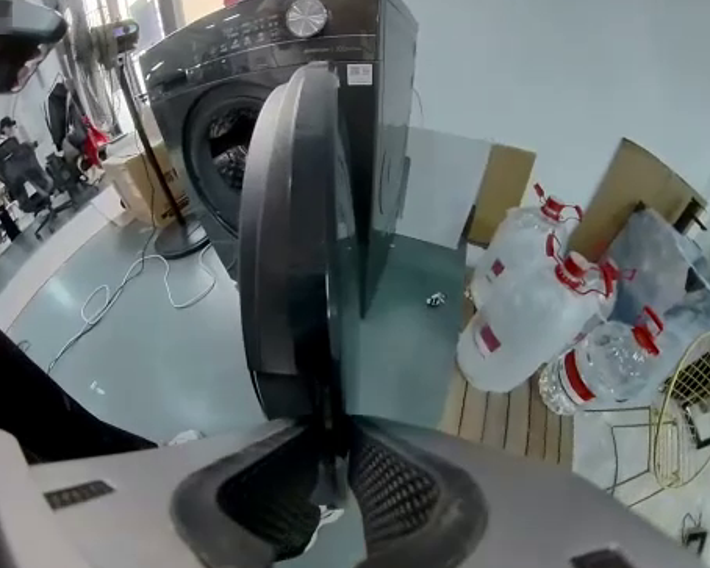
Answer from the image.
What's the depth of the spot at (197,116) in this frame? -> 40.9 cm
depth from camera for the spot at (410,352) -> 73.3 cm
Estimate the true distance between the spot at (230,334) and the spot at (190,274). -> 43.3 cm
